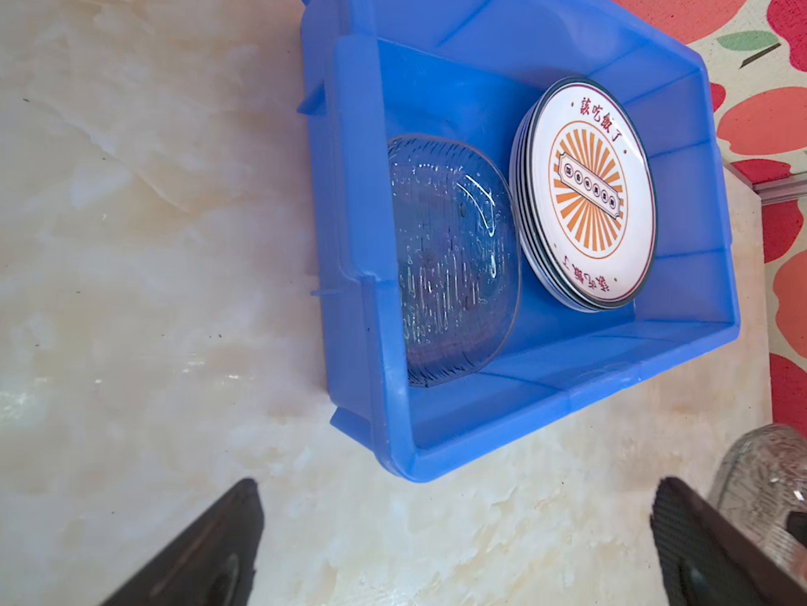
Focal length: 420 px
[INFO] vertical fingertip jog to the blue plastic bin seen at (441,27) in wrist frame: 8.8 cm up
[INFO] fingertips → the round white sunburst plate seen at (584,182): 30.9 cm
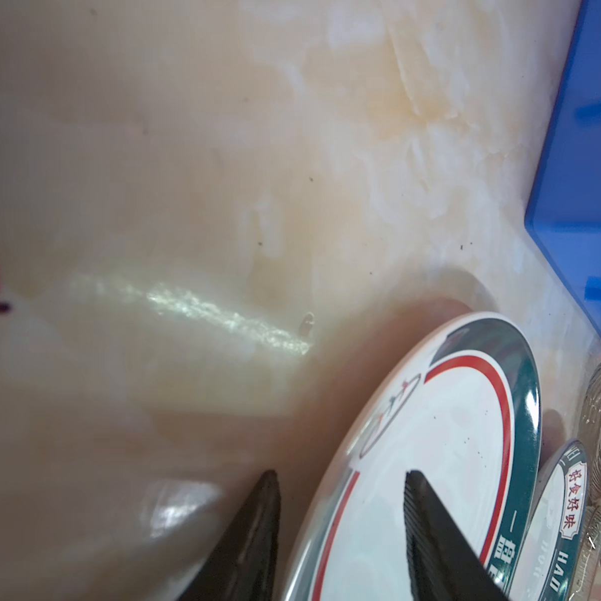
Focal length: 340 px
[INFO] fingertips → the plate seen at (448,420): 7.2 cm
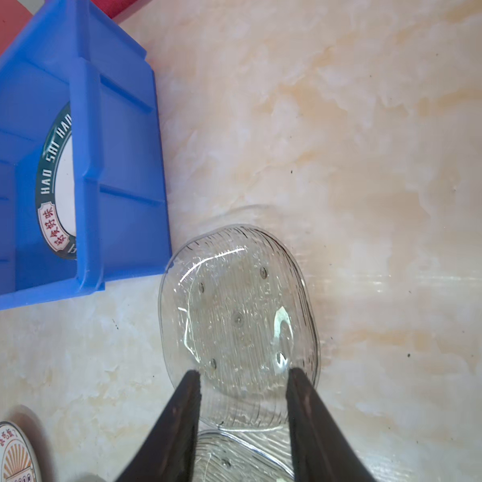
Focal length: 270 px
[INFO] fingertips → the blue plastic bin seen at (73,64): 24.3 cm
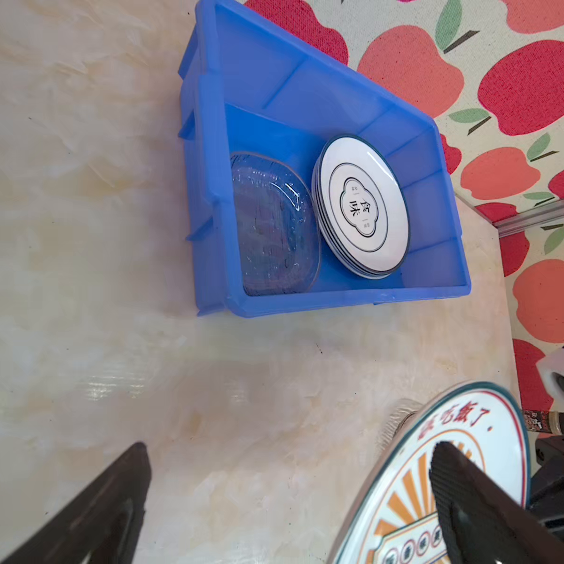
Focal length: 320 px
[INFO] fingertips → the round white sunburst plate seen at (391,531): 8.9 cm
